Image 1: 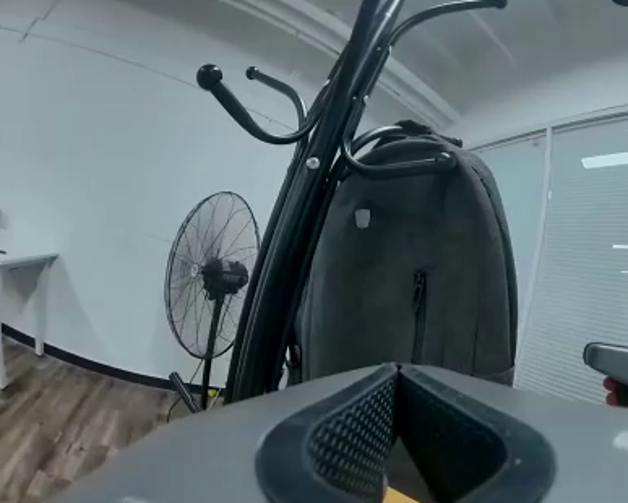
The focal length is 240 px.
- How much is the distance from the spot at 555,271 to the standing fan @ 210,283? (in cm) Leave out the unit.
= 164.9
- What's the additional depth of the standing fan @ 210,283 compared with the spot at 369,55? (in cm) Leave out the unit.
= 94.1
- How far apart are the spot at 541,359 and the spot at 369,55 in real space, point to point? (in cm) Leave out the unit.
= 130.7
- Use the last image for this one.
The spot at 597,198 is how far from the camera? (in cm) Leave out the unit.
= 61.3
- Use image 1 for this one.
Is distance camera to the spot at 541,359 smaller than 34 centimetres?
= nope
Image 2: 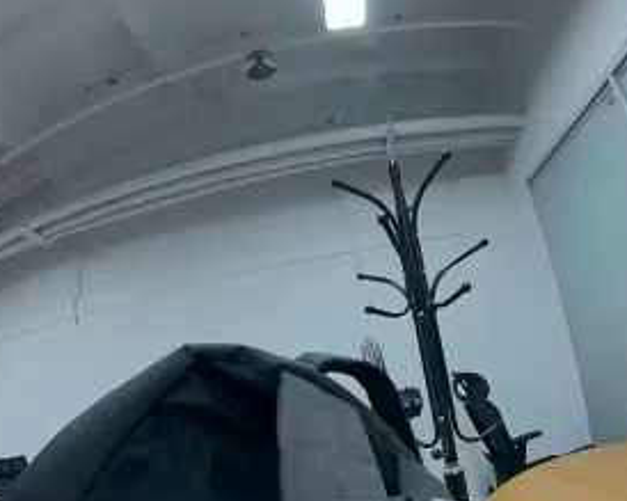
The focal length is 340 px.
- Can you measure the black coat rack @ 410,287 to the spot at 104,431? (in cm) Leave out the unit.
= 68.1
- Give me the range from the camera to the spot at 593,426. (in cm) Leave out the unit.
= 152.2
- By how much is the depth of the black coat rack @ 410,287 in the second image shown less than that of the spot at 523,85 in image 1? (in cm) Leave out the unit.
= 32.9
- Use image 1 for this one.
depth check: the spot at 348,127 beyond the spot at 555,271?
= nope
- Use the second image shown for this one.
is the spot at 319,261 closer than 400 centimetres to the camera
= yep
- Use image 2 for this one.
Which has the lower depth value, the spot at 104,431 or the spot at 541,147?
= spot at 104,431
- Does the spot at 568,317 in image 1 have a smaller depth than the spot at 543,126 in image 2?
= yep
